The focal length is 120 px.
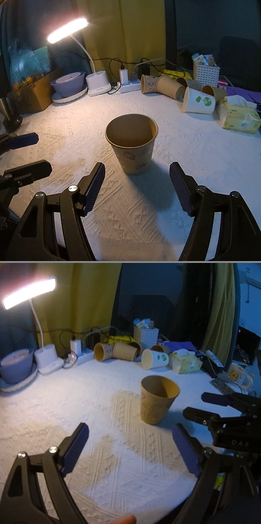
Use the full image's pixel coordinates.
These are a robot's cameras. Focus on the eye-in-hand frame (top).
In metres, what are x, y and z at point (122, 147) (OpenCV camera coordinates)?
(-0.010, 0.020, 0.144)

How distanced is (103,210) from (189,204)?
14.3cm

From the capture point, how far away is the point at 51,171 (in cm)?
10.2

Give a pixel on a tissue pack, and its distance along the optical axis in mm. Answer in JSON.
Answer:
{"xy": [240, 118], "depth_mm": 210}

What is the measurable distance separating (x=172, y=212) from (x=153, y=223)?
0.032 meters

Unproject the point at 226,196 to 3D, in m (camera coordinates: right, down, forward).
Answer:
(0.069, 0.048, 0.060)

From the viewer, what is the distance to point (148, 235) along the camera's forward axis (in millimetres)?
121

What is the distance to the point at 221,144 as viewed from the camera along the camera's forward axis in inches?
8.57

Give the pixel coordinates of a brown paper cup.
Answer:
(132, 144)

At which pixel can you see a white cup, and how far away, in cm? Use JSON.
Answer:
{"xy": [198, 101], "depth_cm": 27.5}

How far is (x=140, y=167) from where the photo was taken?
0.184 meters

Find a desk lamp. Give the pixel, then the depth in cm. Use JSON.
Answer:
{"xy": [97, 84], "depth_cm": 49.5}

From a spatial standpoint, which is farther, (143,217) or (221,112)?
(221,112)

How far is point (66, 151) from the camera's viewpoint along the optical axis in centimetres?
25.8

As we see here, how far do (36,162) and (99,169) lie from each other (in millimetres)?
64

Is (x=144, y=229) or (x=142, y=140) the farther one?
(x=142, y=140)

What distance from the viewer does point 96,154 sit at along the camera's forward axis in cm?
24.6

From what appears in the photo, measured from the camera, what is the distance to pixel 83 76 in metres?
0.462

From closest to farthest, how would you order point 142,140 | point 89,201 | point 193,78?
point 89,201, point 142,140, point 193,78

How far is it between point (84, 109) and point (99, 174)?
347 millimetres

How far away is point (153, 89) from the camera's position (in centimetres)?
41.6
